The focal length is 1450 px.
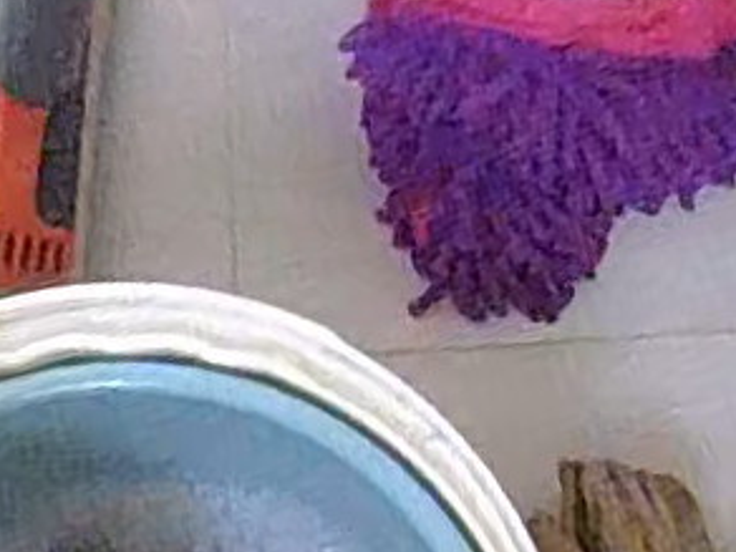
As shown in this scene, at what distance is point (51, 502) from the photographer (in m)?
0.486

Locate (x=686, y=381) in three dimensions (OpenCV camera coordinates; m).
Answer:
(0.129, 0.043, 0.585)

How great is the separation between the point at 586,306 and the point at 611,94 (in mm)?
94

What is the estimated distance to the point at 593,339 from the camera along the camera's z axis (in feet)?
1.925

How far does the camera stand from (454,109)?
538 mm

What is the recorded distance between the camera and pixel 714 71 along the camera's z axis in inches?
21.52

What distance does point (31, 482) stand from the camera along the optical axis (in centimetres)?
48.1

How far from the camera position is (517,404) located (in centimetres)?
58.3

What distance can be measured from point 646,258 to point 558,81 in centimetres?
9.8

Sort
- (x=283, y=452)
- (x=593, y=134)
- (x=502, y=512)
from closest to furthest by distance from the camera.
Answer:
1. (x=502, y=512)
2. (x=283, y=452)
3. (x=593, y=134)

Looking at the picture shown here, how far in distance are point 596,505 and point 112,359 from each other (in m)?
0.201

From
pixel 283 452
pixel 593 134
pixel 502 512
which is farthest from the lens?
pixel 593 134

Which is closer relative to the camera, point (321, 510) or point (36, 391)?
point (36, 391)

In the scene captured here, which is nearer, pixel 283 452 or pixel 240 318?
pixel 240 318

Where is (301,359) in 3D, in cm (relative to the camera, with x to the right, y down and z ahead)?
(-1.9, 2.3, 40.6)

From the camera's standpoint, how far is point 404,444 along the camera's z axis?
1.318 feet

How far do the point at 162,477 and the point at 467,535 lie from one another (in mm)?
134

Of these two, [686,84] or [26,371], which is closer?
[26,371]

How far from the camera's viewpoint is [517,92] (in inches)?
20.97

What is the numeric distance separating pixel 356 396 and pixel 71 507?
136 mm

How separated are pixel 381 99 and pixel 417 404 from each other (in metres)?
0.182

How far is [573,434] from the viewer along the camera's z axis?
1.904 feet

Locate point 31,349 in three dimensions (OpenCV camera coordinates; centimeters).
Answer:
(-9.5, 2.1, 40.5)
